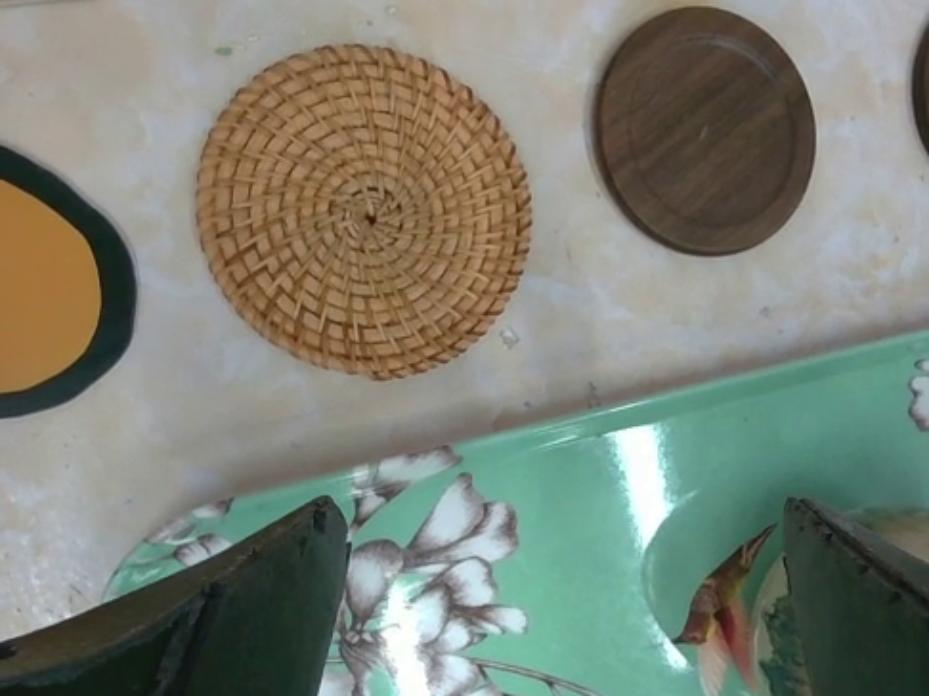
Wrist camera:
(1) how wide the woven coaster located at x=366, y=217 is (meters)? Format: JSON
Solution: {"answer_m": 0.106}
(2) Tell me the distance from the viewpoint to the woven coaster located at x=366, y=217. Answer in meters. Format: JSON
Solution: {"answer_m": 0.246}
(3) Between the woven coaster located at x=366, y=217 and the wooden coaster located at x=706, y=115, how far is it (meters)? Format: JSON
Solution: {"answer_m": 0.130}
